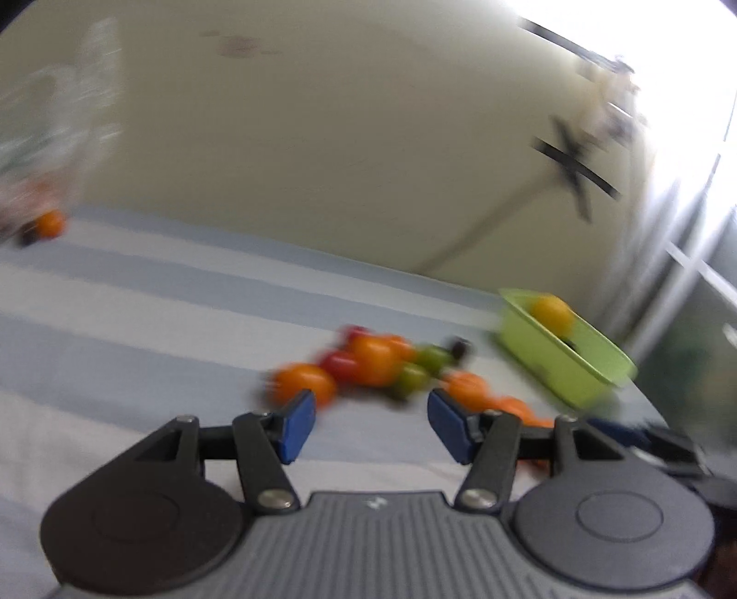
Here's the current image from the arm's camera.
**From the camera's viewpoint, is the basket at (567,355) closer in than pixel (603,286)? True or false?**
True

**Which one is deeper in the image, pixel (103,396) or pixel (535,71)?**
In terms of distance to the camera, between pixel (535,71) and pixel (103,396) the larger belongs to pixel (535,71).

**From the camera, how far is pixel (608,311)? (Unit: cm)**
In camera coordinates, pixel (608,311) has a depth of 65.7 cm.

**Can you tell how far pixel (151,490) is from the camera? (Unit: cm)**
From the viewpoint of this photo, pixel (151,490) is 5.3 cm away.

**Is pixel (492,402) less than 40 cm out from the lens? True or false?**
True

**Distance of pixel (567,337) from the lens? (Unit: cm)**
Pixel (567,337) has a depth from the camera of 45.7 cm.

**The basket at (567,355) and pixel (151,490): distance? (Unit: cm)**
The direct distance between the basket at (567,355) and pixel (151,490) works out to 35.2 cm.

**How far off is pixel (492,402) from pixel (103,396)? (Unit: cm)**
In the real scene, pixel (103,396) and pixel (492,402) are separated by 26.0 cm, point to point.

